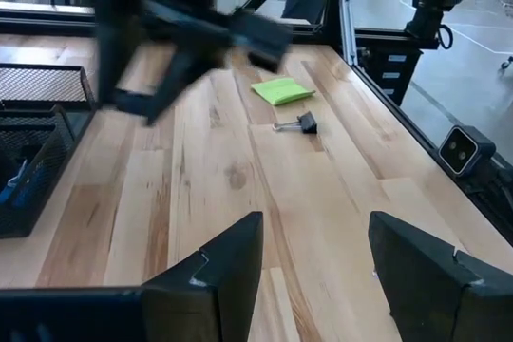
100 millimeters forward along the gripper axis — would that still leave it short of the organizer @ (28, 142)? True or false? True
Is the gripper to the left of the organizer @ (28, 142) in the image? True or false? False
